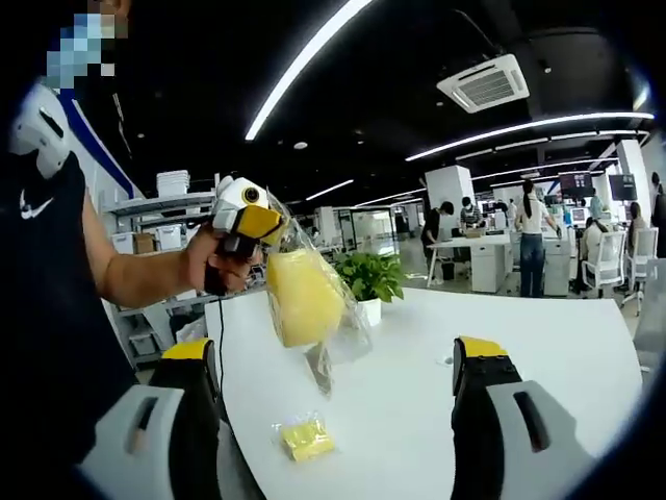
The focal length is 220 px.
Okay, how far behind point <251, 382> does point <284, 78> sit, in feet? Reply in plain English.
=> Point <284, 78> sits 3.3 ft further back.
How far is point <204, 201> from where the picture was taken, in feet? Reply in plain English.
=> 7.2 ft from the camera.
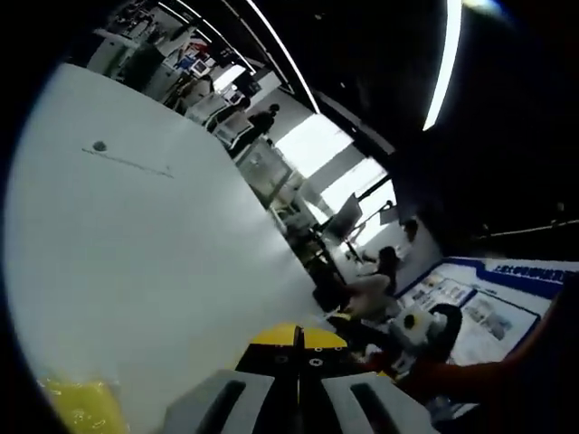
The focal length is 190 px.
Okay, how far behind point <211, 351> does point <232, 263> sit, in feet? Reply in plain English.
=> Point <232, 263> sits 0.6 ft further back.
How far is point <428, 123> from where the picture was taken, in feet? Reply in plain English.
=> 4.9 ft from the camera.
